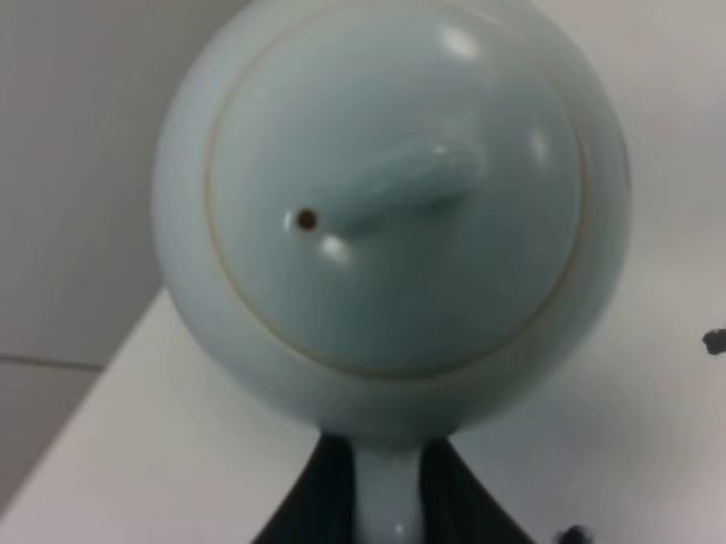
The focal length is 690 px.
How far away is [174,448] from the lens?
0.301 meters

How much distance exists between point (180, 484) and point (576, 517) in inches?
6.38

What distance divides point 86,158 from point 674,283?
0.885 feet

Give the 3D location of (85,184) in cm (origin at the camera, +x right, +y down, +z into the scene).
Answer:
(-13.6, -4.2, 34.0)

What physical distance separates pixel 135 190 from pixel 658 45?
0.768 ft

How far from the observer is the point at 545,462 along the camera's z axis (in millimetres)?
249

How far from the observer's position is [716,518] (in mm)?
229

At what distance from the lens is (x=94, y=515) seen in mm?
311

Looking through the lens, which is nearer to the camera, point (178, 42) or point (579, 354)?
point (579, 354)

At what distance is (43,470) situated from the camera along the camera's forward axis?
0.326m

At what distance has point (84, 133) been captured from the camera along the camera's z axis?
1.125ft

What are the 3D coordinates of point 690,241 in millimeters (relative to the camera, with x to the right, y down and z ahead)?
(114, -9, 242)

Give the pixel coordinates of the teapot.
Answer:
[391,192]

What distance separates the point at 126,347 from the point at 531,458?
18.3 centimetres

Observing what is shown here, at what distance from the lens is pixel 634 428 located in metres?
0.240

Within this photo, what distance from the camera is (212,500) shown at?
291 millimetres

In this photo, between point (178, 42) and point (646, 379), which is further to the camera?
point (178, 42)
